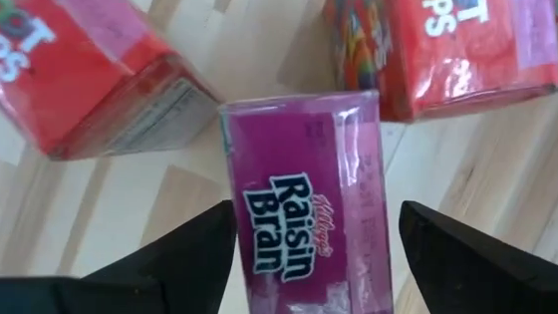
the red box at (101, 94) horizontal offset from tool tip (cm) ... left: 5.8
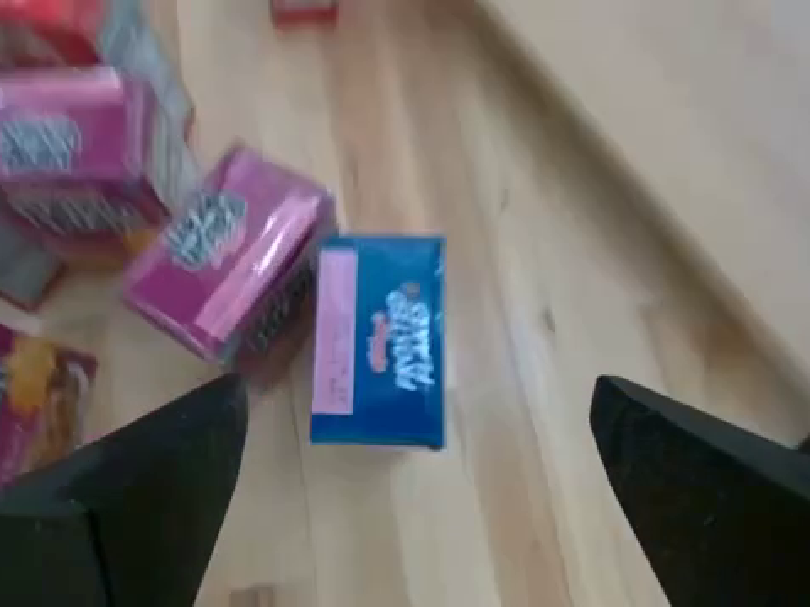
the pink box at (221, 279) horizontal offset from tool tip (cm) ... left: 5.8
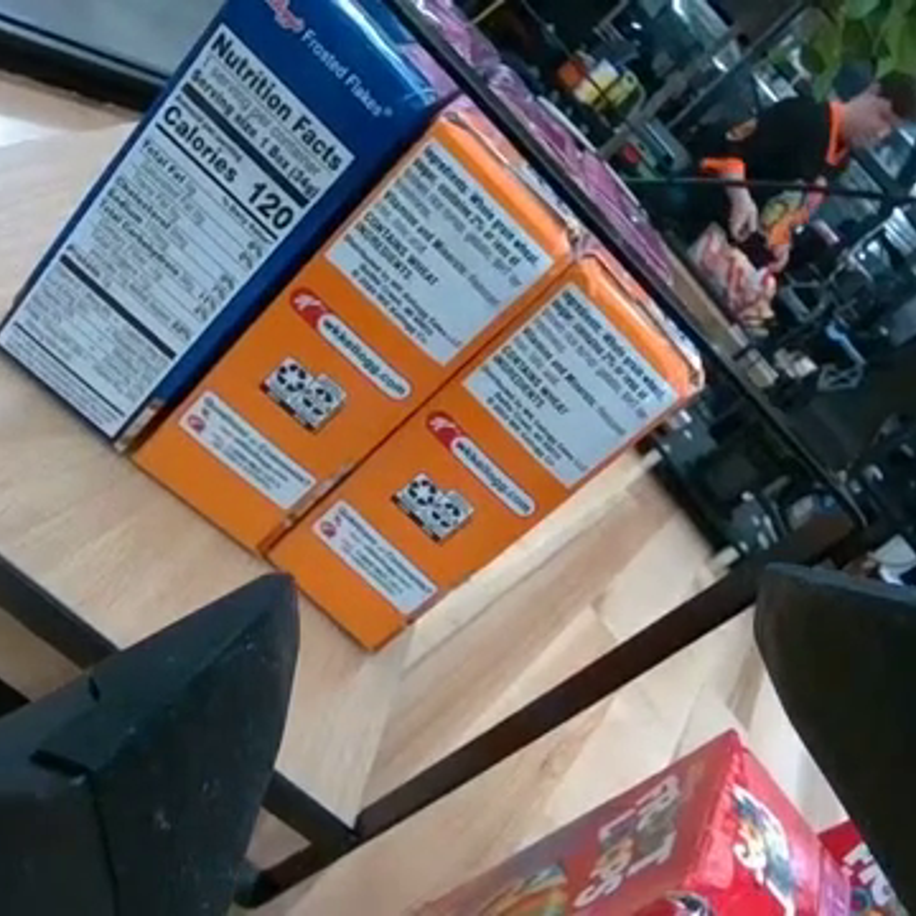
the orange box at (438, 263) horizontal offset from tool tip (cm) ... left: 1.3
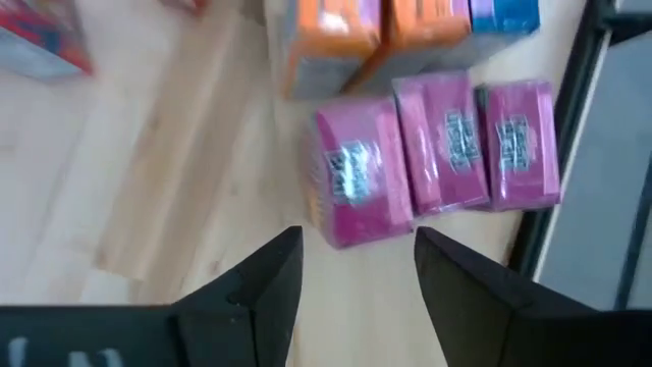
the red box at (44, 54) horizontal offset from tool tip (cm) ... left: 20.9
